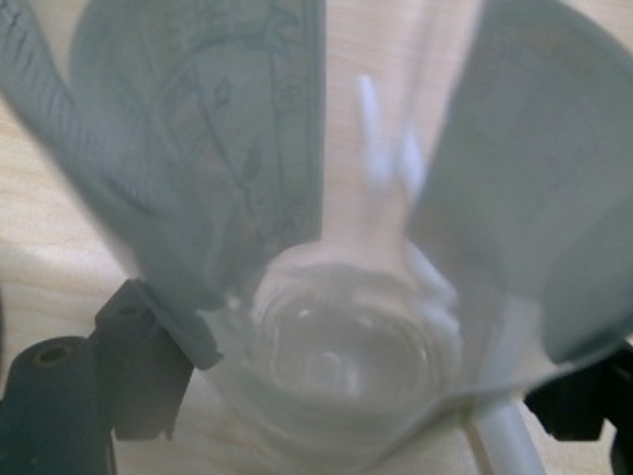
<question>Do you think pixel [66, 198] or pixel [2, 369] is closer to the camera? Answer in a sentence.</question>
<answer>Pixel [2, 369] is in front.</answer>
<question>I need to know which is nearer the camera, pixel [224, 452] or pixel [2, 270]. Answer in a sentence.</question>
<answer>It looks like pixel [224, 452] is nearer.</answer>
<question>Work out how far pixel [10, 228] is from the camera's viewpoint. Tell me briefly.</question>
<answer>Roughly 16.2 centimeters from the viewpoint.</answer>
